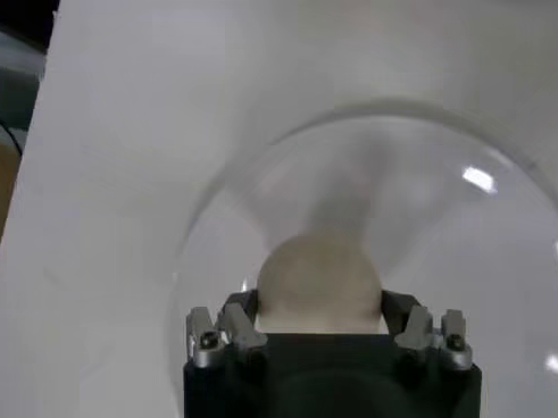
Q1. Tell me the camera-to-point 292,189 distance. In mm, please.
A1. ~283 millimetres

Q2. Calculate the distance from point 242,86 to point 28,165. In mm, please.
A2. ~183 millimetres

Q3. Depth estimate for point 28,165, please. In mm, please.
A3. ~311 millimetres

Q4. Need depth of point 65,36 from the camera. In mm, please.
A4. ~310 millimetres

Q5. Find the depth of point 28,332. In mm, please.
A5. ~308 millimetres

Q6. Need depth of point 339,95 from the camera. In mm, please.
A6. ~292 millimetres

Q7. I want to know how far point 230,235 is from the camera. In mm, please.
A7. ~286 millimetres

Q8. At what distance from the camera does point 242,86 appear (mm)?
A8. ~299 millimetres

